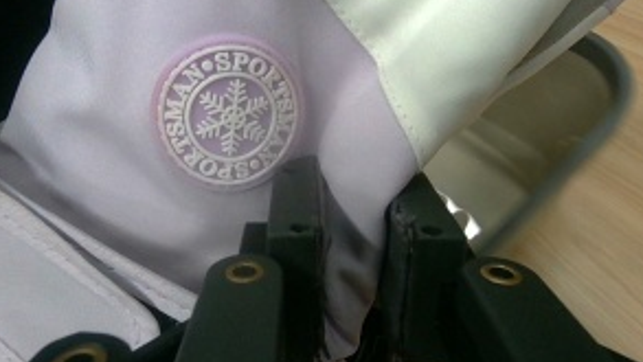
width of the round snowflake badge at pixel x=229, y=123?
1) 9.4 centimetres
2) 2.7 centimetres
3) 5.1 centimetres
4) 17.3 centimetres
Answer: 2
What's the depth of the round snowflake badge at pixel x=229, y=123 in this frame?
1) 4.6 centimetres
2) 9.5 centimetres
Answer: 2
